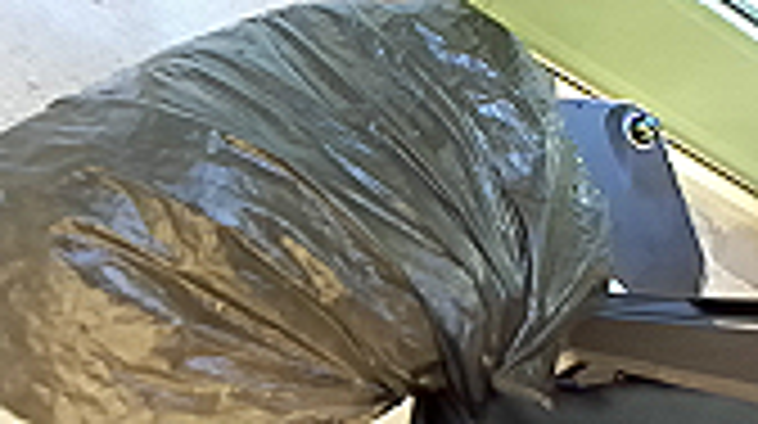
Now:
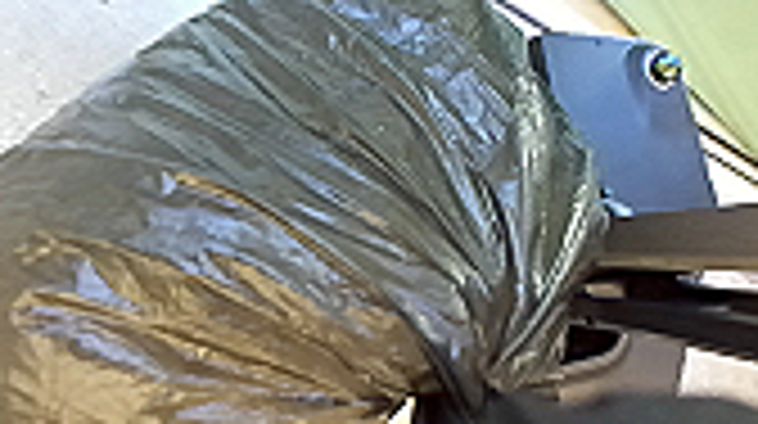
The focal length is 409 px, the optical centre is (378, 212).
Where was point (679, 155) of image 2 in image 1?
[663, 213]
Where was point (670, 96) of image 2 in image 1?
[651, 156]
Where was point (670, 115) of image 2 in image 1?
[652, 173]
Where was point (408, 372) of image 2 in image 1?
moved
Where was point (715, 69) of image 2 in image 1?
[694, 119]
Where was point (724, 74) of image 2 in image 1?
[703, 124]
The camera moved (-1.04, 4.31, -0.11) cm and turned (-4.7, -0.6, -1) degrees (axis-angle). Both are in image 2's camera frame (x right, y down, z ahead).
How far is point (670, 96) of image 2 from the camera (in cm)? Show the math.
In image 1: (651, 156)
Lens distortion: small
Corrected for the turn = (651, 156) rotated by (4.7, 0.6, 1) degrees = (662, 126)
Parallax in y = 126 - 96 = 30 px
Pixels from centre = 126 - 212 = -86 px
Depth = (focal length · move down - pixels from centre · move ahead) / parallax = (409 · 4.31 - (-86) · (-0.11)) / 30 = (1762.79 - 9.46) / 30 = 1753.33 / 30 = 58.4 cm
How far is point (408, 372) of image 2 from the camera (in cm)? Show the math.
In image 1: it moved, so can't triangulate
Estimated depth ≈ 11.9 cm
